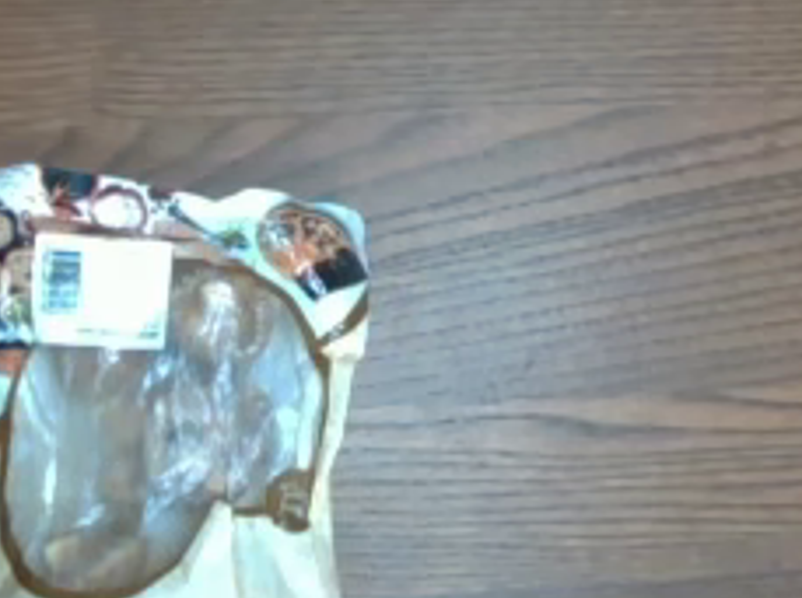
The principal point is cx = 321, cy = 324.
### Can you work out the 3D position of the white printed label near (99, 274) relative to the camera? Please use x forward, y left, z up and give the numbers in centimeters.
(41.0, 8.1, 1.8)

